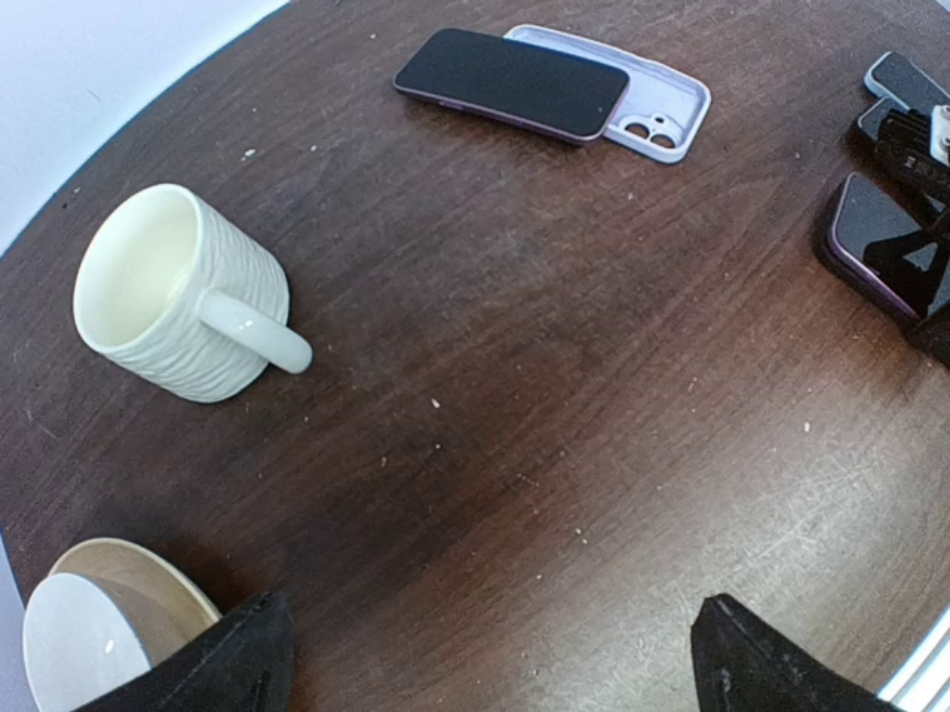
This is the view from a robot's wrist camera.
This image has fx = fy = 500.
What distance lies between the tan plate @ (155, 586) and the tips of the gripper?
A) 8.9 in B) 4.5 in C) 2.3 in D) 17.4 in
A) 8.9 in
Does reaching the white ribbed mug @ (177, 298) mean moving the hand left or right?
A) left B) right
A) left
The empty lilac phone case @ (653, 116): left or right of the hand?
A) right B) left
A) right
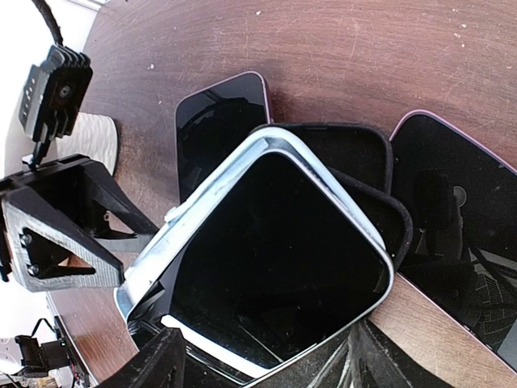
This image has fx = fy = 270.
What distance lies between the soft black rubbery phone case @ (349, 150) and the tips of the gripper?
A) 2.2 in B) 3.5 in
B) 3.5 in
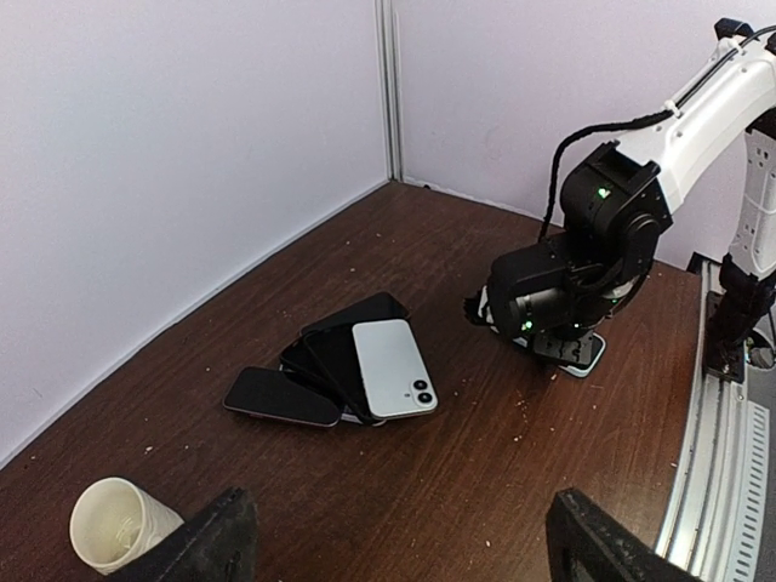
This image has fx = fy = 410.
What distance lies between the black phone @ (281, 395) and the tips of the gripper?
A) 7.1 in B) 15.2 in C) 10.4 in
B) 15.2 in
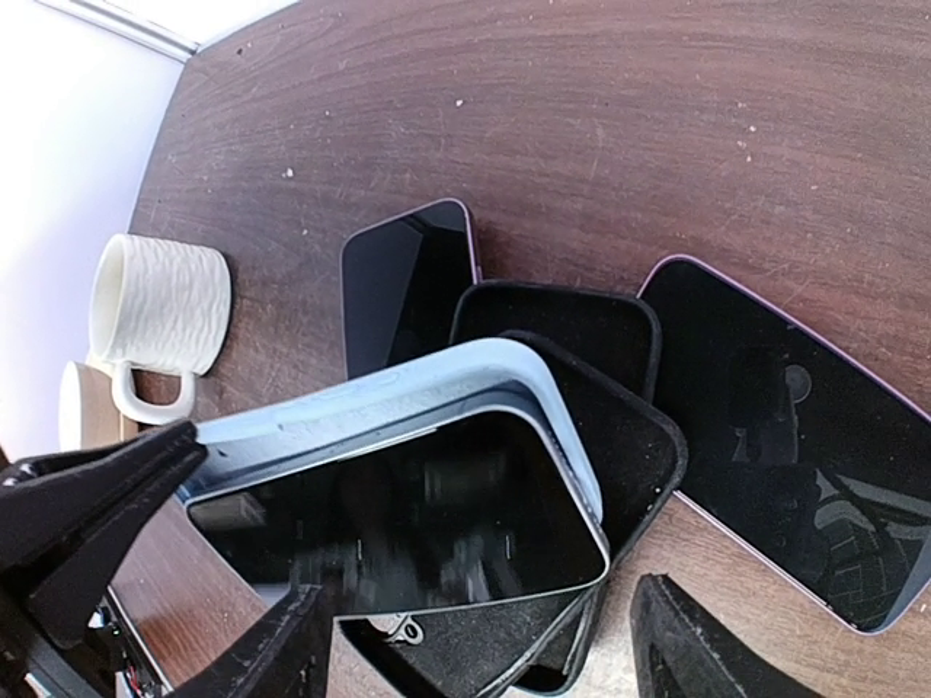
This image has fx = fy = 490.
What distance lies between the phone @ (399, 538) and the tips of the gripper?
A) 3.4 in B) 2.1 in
B) 2.1 in
